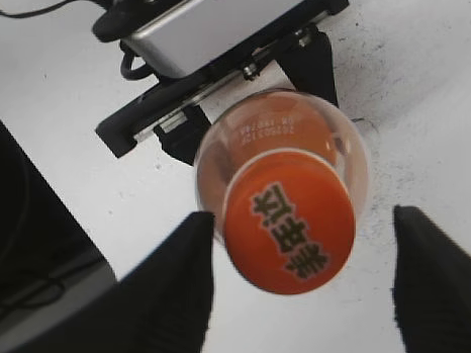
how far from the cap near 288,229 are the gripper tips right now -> 1.9cm
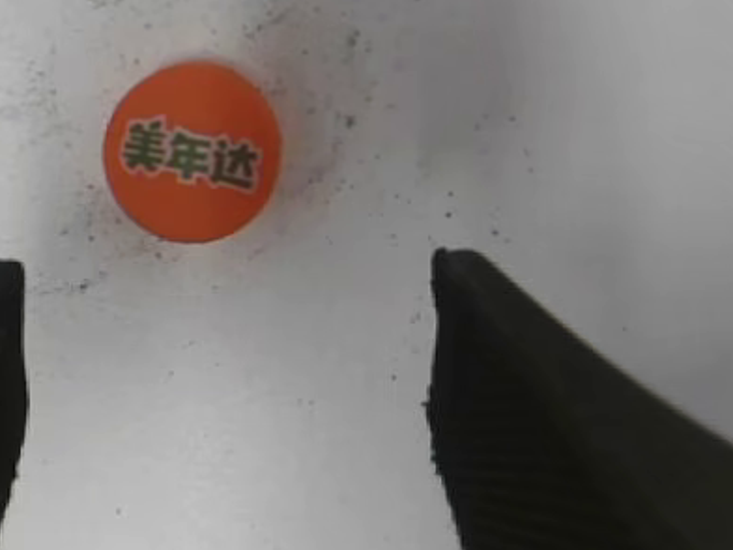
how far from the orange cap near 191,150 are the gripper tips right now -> 3.3cm
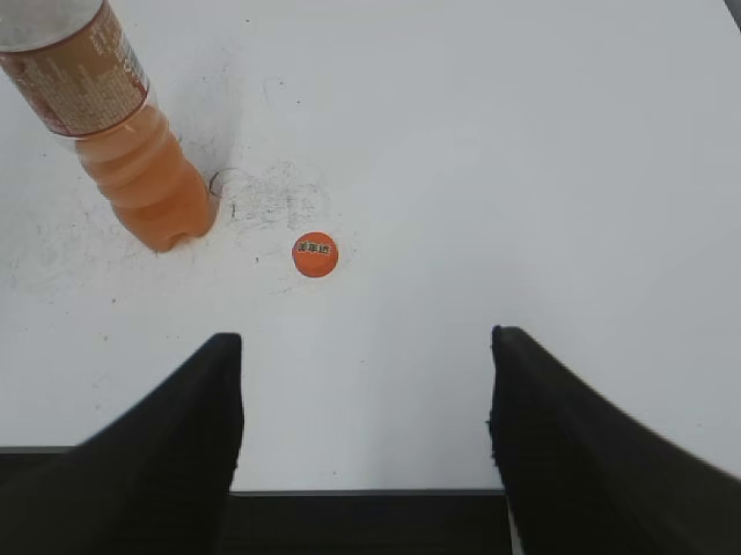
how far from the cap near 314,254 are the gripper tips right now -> 24.8cm
